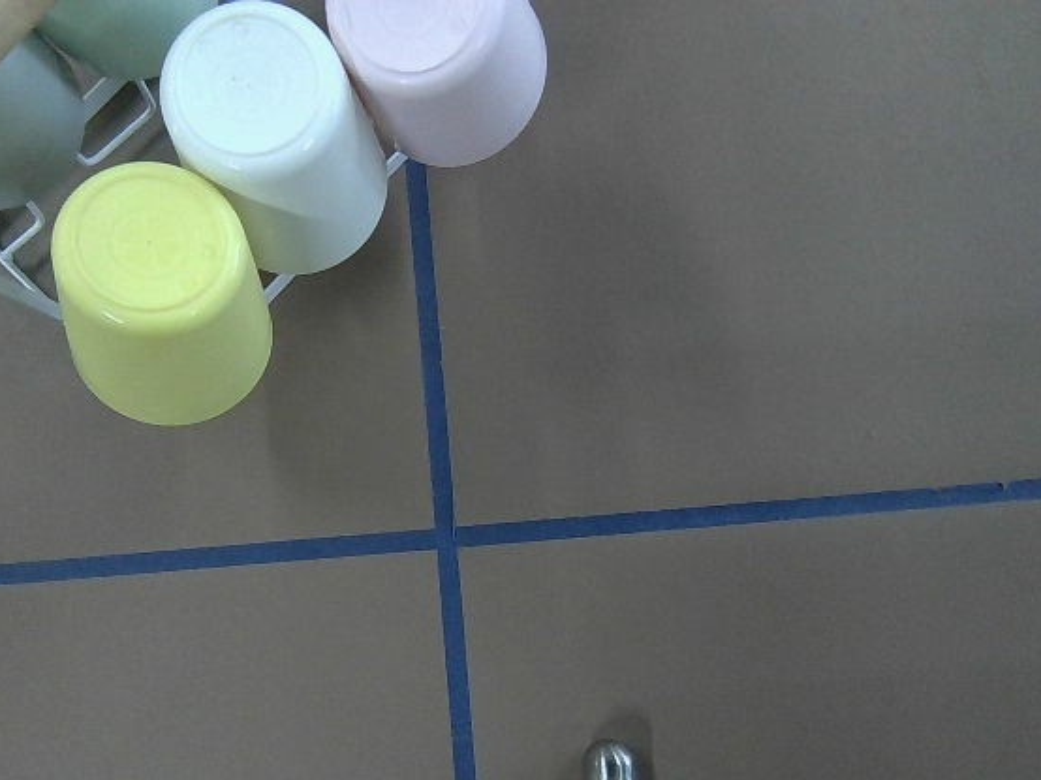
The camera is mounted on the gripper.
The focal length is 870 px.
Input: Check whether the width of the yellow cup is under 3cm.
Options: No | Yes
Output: No
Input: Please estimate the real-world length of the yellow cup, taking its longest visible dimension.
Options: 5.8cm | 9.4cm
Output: 9.4cm
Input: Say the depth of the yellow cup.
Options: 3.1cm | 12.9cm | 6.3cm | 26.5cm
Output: 26.5cm
